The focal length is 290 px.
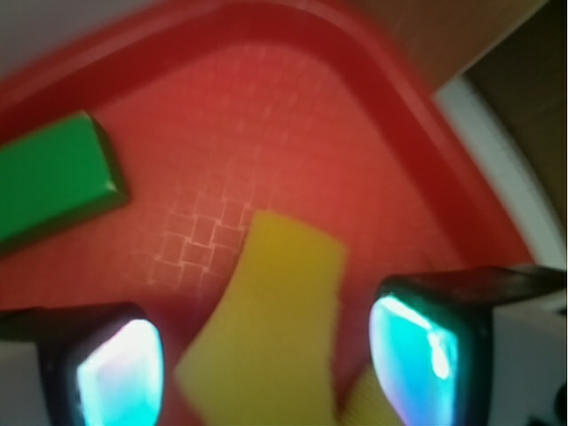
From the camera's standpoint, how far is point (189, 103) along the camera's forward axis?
0.107 metres

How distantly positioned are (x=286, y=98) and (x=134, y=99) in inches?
2.22

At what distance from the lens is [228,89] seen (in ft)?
0.359

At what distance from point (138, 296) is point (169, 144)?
2.12 inches

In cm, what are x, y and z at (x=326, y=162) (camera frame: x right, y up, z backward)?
(2.1, 2.0, -10.9)

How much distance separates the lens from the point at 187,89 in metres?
0.108

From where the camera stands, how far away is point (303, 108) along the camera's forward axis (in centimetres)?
11.1

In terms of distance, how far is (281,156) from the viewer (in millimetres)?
108

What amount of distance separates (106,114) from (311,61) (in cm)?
8.0

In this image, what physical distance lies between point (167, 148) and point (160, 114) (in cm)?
1.4

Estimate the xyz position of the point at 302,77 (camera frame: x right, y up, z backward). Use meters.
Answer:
(0.013, 0.054, -0.112)

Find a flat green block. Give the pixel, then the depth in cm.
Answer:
(48,177), 8.9 cm

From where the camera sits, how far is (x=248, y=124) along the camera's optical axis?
0.108m

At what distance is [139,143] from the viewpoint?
10.3 cm

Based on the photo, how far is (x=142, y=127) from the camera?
104 mm
